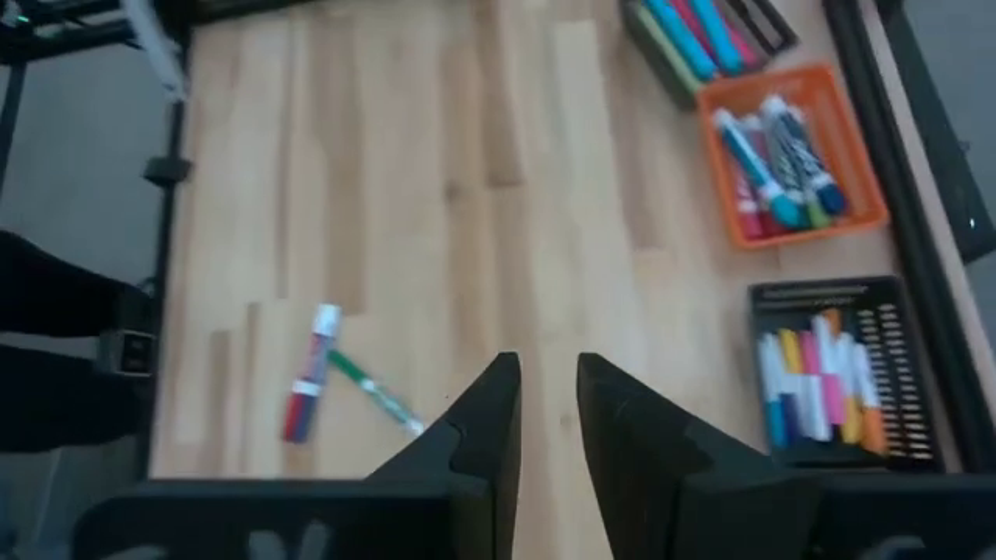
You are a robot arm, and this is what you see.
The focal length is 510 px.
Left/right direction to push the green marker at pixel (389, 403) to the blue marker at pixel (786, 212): right.
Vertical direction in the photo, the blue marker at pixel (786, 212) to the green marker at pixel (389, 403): down.
